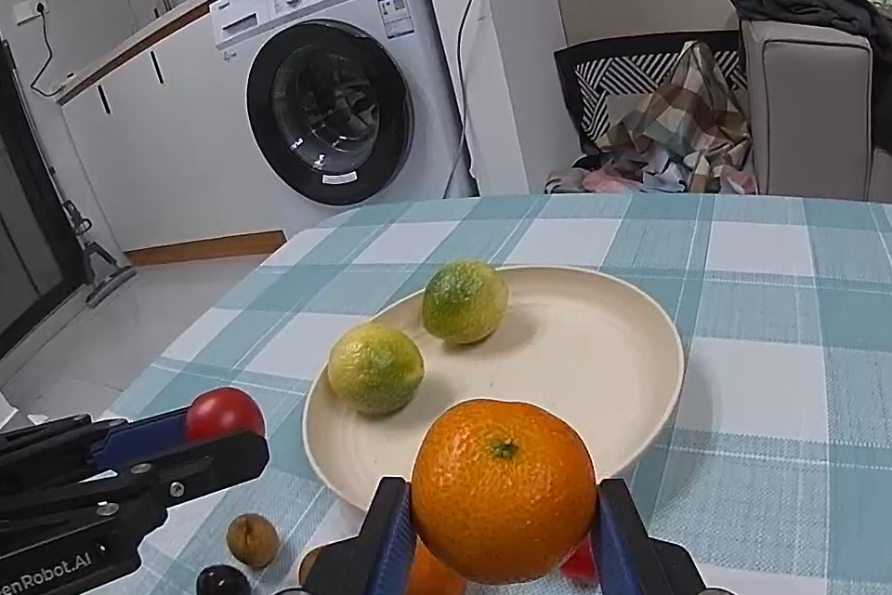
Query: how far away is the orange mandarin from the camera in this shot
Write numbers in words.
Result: Four inches
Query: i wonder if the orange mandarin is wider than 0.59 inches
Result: Yes
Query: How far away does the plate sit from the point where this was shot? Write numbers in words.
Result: Twelve inches
